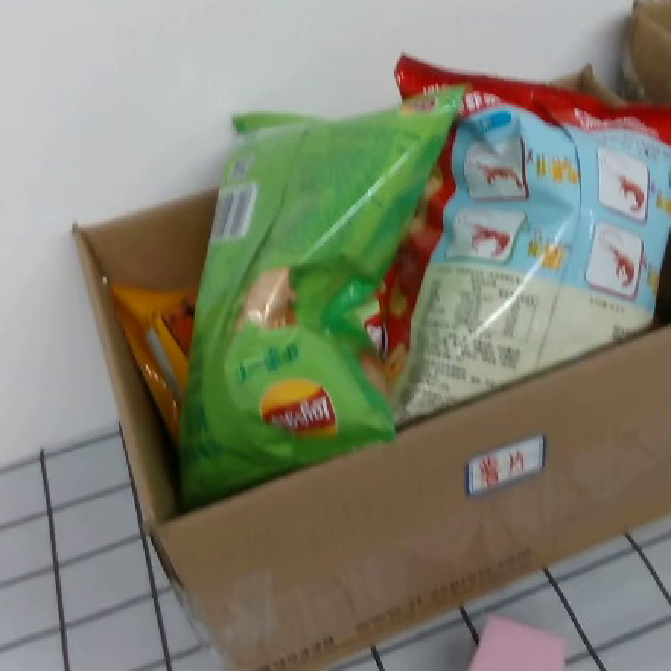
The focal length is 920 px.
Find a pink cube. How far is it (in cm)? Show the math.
Position in the image: (508, 647)
Endpoints: (480, 643), (565, 643)
Size in pixels = 565 − 480 = 85 px
Actual size ≈ 3.8 cm
Depth = focal length × actual size / size in pixels = 920 × 3.8 / 85 = 41.1 cm
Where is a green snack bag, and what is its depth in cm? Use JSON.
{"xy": [320, 195], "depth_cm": 38.6}
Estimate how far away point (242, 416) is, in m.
0.368
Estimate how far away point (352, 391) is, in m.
0.355
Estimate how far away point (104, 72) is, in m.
0.448
